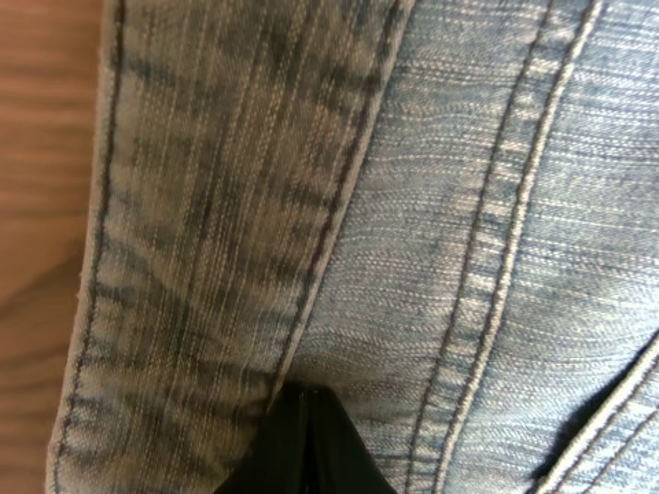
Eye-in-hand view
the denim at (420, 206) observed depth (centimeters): 8.9
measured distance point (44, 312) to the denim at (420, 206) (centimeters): 8.3
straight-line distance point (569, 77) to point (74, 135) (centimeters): 9.4
